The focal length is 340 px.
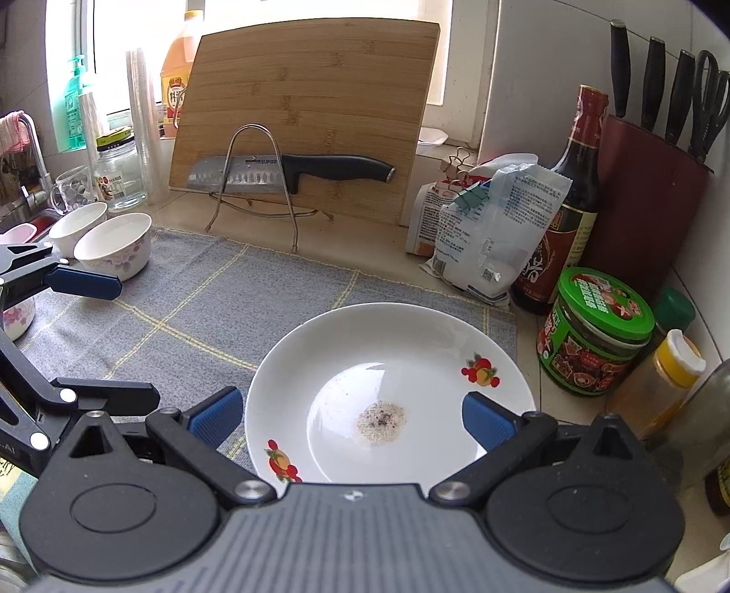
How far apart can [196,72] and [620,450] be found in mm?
590

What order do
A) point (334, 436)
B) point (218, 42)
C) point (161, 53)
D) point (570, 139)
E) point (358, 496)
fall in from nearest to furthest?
1. point (358, 496)
2. point (334, 436)
3. point (570, 139)
4. point (218, 42)
5. point (161, 53)

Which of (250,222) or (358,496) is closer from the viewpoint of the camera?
(358,496)

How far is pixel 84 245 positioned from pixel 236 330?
0.864 ft

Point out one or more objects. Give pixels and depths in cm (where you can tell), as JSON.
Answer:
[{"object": "sink tap", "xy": [36, 148]}, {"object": "sauce bottle", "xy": [570, 205], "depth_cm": 25.4}, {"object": "top plate", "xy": [388, 347], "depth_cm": 26.3}, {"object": "knife block", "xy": [648, 192]}, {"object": "cleaver", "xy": [327, 166], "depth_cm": 34.3}, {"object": "bamboo cutting board", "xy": [310, 114], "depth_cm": 34.8}]

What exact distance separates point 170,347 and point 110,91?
0.882 meters

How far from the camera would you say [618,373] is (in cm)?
23.0

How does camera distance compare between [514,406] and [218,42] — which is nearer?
[514,406]

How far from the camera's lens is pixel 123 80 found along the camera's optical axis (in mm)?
607

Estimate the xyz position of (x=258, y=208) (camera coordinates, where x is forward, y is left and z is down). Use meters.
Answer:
(0.500, 0.147, -0.164)

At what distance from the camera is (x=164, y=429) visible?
0.076m

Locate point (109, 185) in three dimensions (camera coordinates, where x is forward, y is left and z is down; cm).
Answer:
(47.4, 44.8, -23.6)

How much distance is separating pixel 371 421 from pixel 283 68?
411 mm

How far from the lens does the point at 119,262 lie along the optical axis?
1.049 ft

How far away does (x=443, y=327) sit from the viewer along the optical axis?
0.254 m

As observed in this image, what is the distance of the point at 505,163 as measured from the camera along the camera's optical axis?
1.056 feet

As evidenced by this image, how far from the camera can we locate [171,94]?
0.448 meters

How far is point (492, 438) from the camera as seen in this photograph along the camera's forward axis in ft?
0.326
